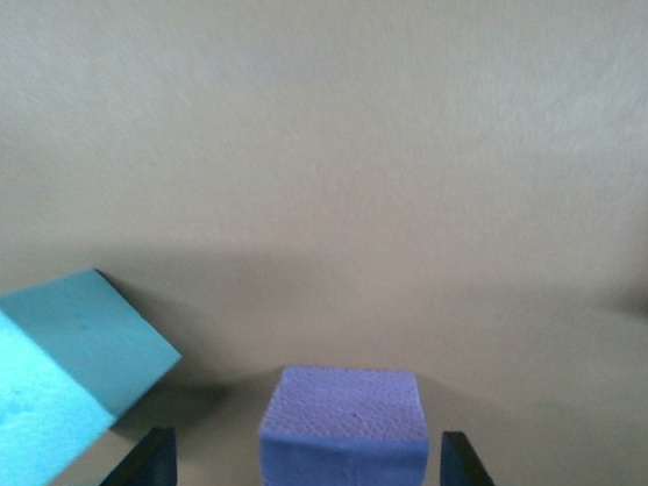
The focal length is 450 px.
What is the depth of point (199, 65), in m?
0.181
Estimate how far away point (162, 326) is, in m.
0.205
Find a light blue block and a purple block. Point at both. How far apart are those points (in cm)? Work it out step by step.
Light blue block: pixel (61, 355), depth ≈ 15.1 cm
Purple block: pixel (342, 433), depth ≈ 15.3 cm
Difference in the image plane ≈ 9.9 cm
Depth difference = 15.3 - 15.1 = 0.2 cm
Total distance = sqrt(difference in the image plane^2 + depth difference^2) = sqrt(9.9^2 + 0.2^2) = 9.9 cm
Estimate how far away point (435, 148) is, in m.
0.181
